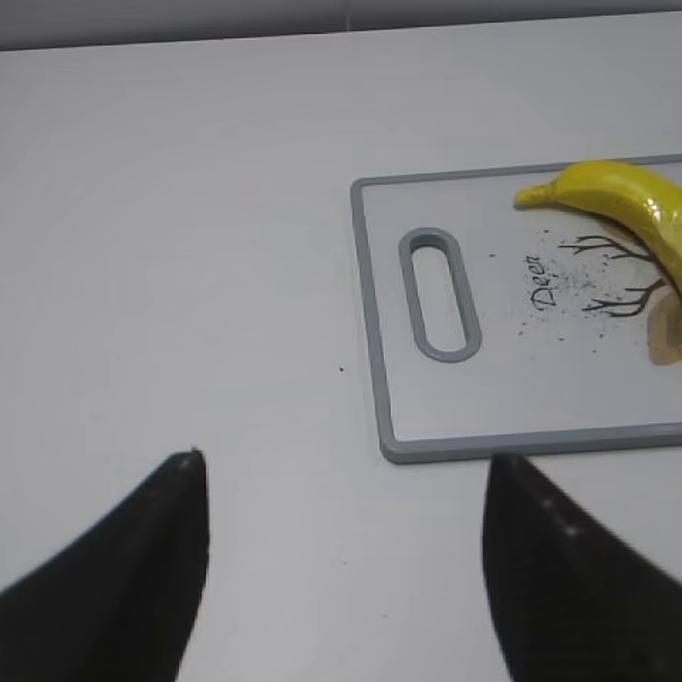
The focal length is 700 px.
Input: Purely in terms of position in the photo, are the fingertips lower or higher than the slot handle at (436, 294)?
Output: The fingertips are lower in the photo.
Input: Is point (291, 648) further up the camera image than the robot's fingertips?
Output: No.
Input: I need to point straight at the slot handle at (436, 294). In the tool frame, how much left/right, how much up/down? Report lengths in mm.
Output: Go 60 mm to the right and 66 mm down.
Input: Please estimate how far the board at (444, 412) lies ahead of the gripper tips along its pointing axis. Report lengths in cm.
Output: I'd say 24.0 cm.
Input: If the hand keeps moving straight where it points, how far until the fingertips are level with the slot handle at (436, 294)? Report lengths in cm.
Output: 31.6 cm ahead.
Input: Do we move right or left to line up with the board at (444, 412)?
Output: I'd say right.
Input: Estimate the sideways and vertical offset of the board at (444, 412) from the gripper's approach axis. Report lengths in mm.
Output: Aligning the claw with the board at (444, 412) in the gripper frame takes 56 mm to the right and 109 mm down.
